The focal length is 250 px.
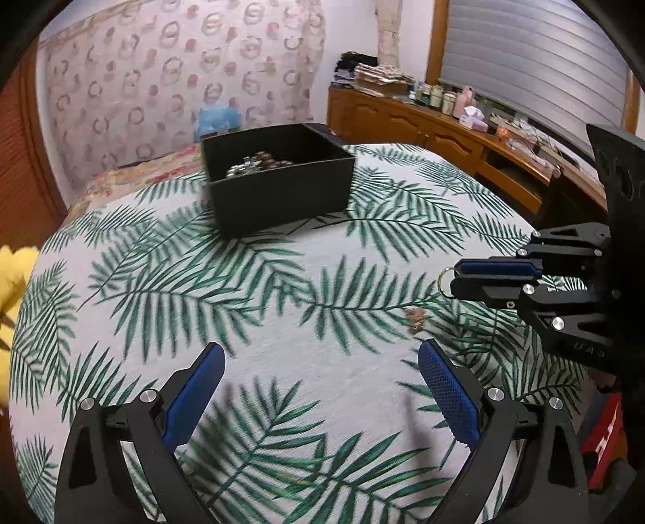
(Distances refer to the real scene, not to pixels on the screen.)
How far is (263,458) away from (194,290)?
123mm

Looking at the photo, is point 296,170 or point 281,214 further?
point 281,214

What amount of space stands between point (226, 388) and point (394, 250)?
0.548 feet

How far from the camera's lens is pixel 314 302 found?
16.6cm

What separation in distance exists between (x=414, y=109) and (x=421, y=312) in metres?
1.510

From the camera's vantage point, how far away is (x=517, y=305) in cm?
10.3

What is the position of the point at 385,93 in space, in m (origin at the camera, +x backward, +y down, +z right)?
(-1.333, -1.242, 0.435)

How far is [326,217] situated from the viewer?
22.9 centimetres

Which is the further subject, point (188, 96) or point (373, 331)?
point (188, 96)

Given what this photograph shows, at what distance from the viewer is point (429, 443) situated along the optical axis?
0.348 feet

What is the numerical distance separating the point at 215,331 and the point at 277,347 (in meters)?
0.042

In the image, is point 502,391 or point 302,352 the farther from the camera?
point 302,352

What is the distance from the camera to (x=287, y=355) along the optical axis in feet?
0.459

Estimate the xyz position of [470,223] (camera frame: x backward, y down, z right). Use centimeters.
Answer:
(-25.0, -6.0, 17.4)

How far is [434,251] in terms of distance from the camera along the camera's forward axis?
210 mm

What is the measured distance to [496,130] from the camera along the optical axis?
0.990m

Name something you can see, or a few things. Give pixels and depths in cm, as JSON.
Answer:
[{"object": "tablecloth", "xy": [282, 323], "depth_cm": 15.4}, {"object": "box", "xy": [282, 198], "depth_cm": 19.5}]

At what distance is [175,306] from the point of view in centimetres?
15.3
